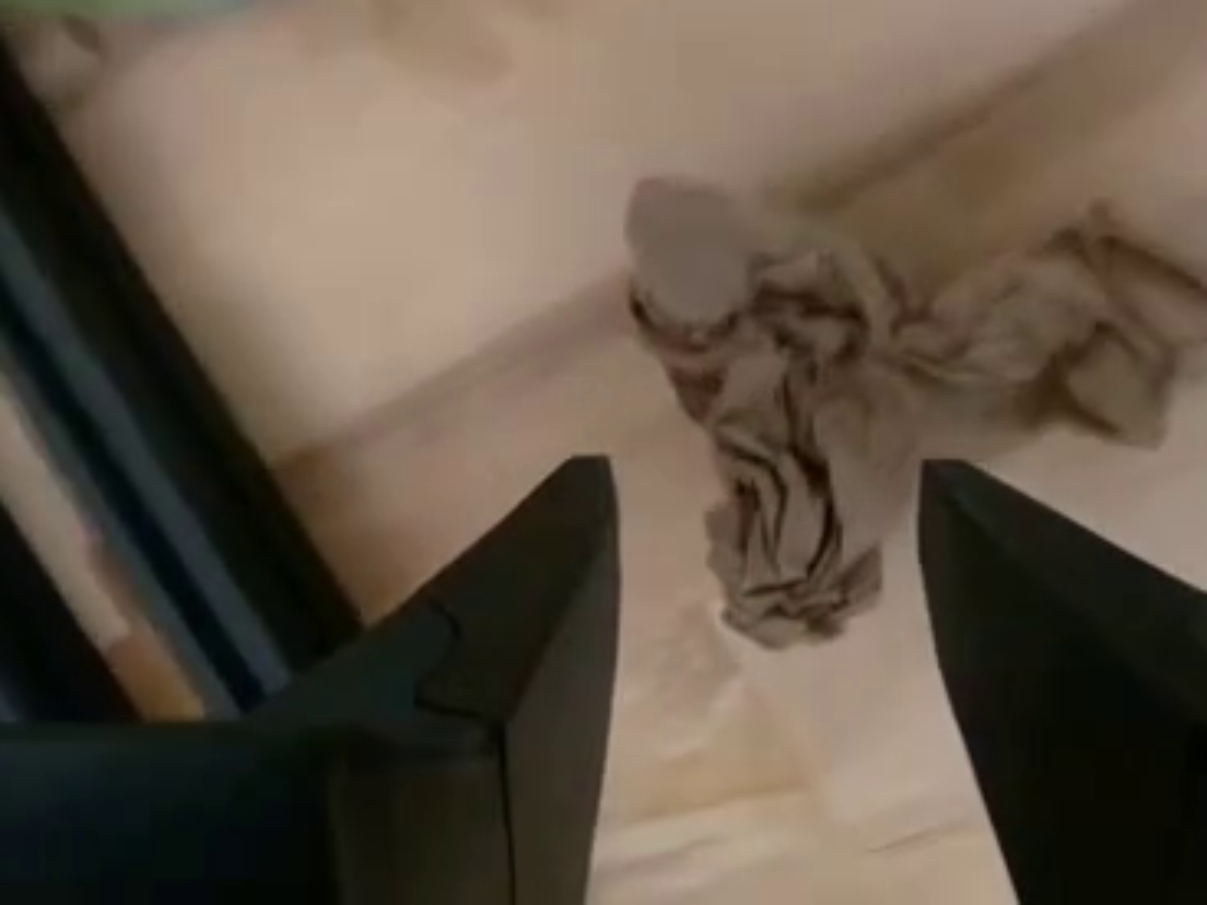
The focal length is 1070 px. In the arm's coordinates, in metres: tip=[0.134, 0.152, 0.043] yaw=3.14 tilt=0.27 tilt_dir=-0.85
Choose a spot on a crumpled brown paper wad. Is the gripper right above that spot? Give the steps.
Crumpled brown paper wad: at (890, 385)
Spot straight below the gripper: (804, 445)
Offset right in the image ≈ 0.010 m
Offset up in the image ≈ 0.007 m
Image right, in the arm's axes = (cos(yaw), sin(yaw)) = (cos(3.14), sin(3.14)) = (-1.000, 0.002)
Image up, in the arm's axes = (-sin(yaw), cos(yaw)) = (-0.002, -1.000)
Move = offset right · image right + offset up · image up = 0.010 · (-1.000, 0.002) + 0.007 · (-0.002, -1.000) = (-0.010, -0.007) m
Goal = tip + move = (0.134, 0.152) + (-0.010, -0.007) = (0.124, 0.145) m
Distance to move = √((-0.010)² + (-0.007)²) = 0.012 m
Lined up (within 0.02 m)? 0.012 < 0.02, so yes
